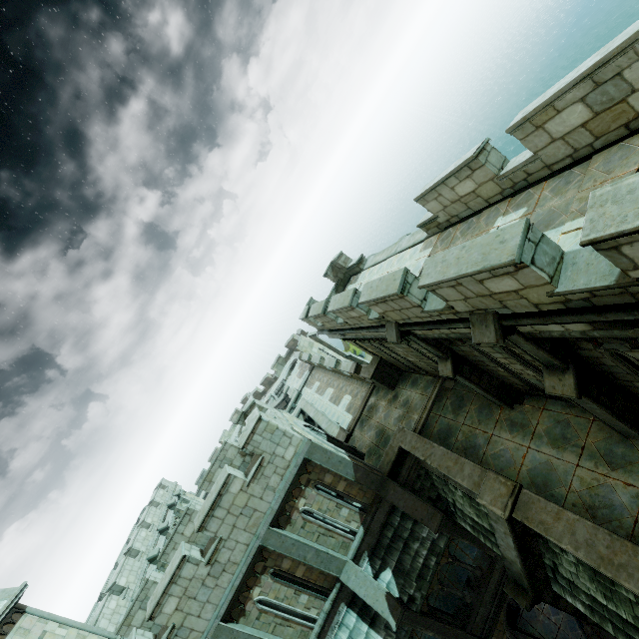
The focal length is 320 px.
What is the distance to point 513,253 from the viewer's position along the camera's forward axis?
4219 millimetres

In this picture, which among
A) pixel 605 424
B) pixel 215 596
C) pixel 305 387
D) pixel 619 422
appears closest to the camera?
pixel 619 422

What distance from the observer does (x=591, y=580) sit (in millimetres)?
6945

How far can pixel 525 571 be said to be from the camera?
7.86 meters

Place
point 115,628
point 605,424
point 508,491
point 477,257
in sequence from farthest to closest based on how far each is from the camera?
point 115,628 > point 508,491 > point 605,424 > point 477,257

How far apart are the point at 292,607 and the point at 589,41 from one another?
348 ft

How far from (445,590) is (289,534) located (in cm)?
617

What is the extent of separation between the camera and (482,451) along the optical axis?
10.2 metres

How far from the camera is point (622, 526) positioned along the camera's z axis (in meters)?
6.46

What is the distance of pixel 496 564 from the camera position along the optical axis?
1224 centimetres

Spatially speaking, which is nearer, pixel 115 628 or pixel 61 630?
pixel 61 630

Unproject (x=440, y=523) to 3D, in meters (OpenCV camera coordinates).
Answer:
(4.19, 7.05, 11.04)

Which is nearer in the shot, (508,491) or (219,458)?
(508,491)

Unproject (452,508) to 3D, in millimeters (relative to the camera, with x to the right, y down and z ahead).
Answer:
(4778, 6782, 11453)

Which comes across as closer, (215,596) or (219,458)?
(215,596)

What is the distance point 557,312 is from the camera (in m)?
4.68

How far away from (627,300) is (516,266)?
4.08ft

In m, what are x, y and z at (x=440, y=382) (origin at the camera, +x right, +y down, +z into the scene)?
(5.13, 2.68, 13.50)

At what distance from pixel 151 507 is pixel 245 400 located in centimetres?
2566

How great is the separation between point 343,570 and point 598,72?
1498 centimetres

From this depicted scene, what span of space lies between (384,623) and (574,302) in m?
12.9

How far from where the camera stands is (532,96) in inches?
2980

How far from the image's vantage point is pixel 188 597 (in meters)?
10.3
